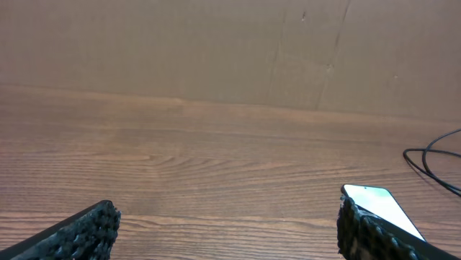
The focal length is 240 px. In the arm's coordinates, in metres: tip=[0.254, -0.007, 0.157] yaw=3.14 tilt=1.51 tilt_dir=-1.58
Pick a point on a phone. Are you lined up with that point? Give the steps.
Phone: pixel (373, 198)
Where the gripper would land if it went straight down: below the picture
Gap right in the picture ~ 0.241 m
Gap up in the picture ~ 0.192 m
Picture right, in the arm's axes = (cos(yaw), sin(yaw)) = (cos(3.14), sin(3.14)) = (-1.000, 0.002)
Picture up, in the arm's axes = (-sin(yaw), cos(yaw)) = (-0.002, -1.000)
Move = gap right * picture right + gap up * picture up = 0.241 * (-1.000, 0.002) + 0.192 * (-0.002, -1.000) = (-0.241, -0.192) m
Goal = tip + move = (0.254, -0.007) + (-0.241, -0.192) = (0.013, -0.199) m
Length of the move = sqrt((-0.241)**2 + (-0.192)**2) = 0.308 m
Lined up (within 0.02 m)? 0.308 >= 0.02, so no
